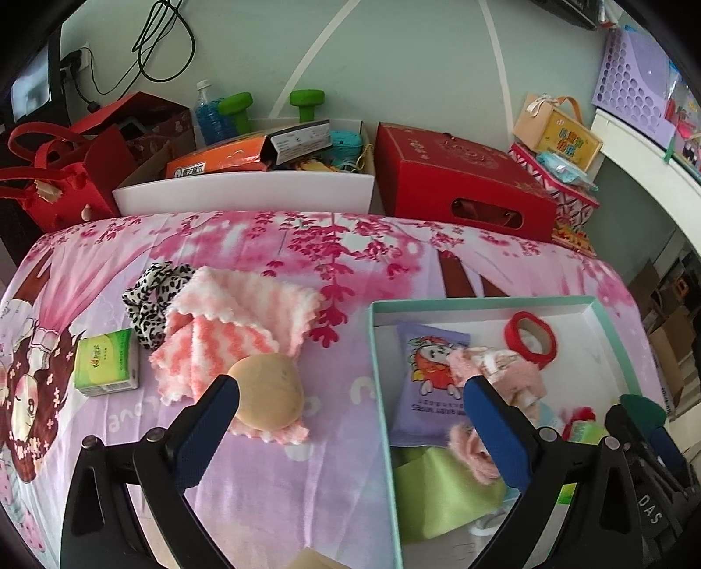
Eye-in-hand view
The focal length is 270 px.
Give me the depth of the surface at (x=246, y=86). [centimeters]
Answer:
42.0 cm
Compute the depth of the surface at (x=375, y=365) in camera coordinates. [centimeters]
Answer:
16.7 cm
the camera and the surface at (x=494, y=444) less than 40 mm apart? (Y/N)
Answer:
N
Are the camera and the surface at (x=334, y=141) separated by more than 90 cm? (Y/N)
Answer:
N
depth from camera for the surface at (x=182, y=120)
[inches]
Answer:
16.7 in
